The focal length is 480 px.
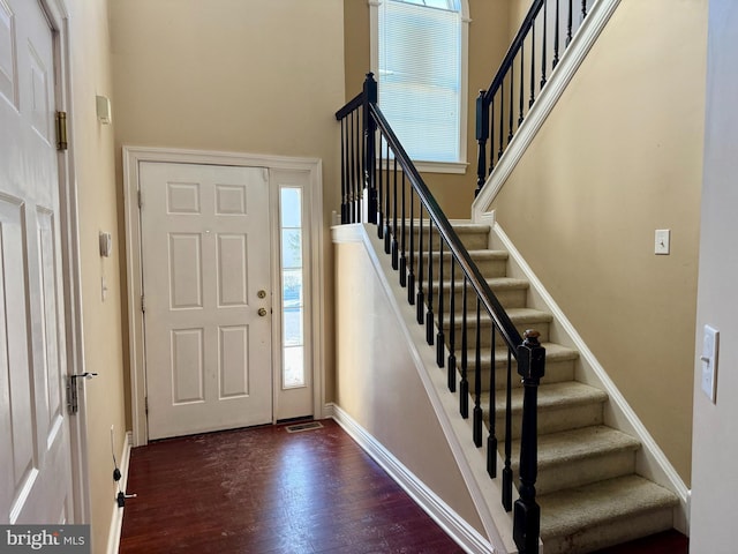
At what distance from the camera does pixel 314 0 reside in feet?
12.0

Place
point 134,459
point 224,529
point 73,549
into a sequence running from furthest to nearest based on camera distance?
1. point 134,459
2. point 224,529
3. point 73,549

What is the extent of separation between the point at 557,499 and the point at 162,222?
9.64 feet

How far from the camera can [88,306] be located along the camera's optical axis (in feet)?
5.77

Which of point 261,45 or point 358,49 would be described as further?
point 358,49

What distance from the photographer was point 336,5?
3744mm

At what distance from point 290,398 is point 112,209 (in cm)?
185

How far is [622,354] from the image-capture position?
2.62 meters

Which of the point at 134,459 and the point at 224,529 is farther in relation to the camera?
the point at 134,459

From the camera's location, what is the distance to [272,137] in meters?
3.60

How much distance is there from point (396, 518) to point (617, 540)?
1.03m

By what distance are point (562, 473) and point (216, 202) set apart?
9.09 feet

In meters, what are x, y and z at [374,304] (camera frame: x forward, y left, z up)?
(3.12, -0.03, -0.17)

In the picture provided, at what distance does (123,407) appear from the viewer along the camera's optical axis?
325cm

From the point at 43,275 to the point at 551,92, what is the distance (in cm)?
299

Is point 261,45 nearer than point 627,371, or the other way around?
point 627,371

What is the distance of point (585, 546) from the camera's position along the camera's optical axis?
7.02ft

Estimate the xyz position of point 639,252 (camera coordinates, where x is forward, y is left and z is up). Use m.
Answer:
(2.50, -1.40, 0.13)

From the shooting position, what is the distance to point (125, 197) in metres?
3.24

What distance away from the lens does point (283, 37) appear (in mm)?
3590

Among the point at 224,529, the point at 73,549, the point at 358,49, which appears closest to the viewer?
the point at 73,549

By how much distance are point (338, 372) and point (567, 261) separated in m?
1.89

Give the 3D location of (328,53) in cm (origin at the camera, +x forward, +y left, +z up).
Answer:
(374, 32, 173)
